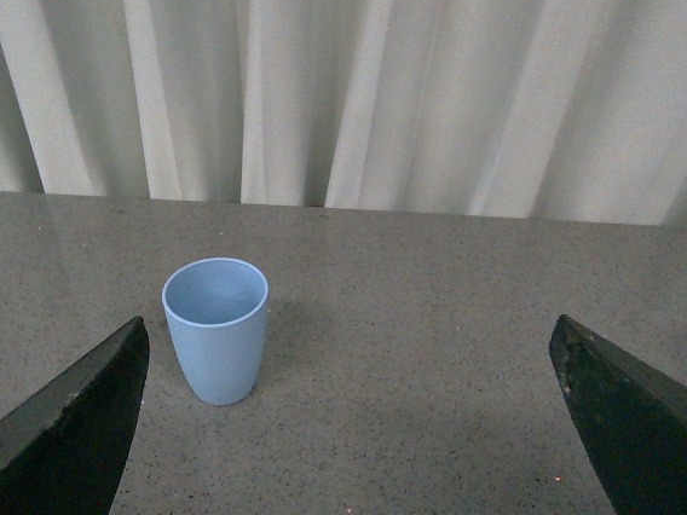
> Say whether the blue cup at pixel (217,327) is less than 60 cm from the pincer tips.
yes
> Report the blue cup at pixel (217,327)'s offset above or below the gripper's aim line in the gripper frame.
15.2 cm down
